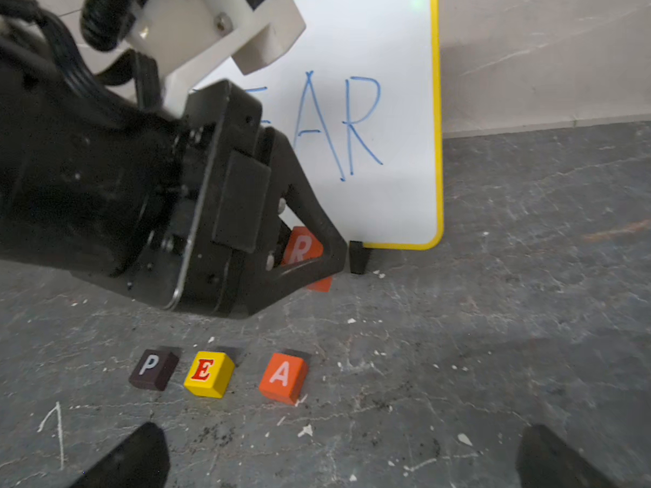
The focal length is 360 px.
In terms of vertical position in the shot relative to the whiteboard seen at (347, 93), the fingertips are further down.
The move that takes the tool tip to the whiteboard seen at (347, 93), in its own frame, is 0.004 m to the left, 0.049 m up and 0.259 m forward.
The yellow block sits 0.242 m from the gripper's fingertips.
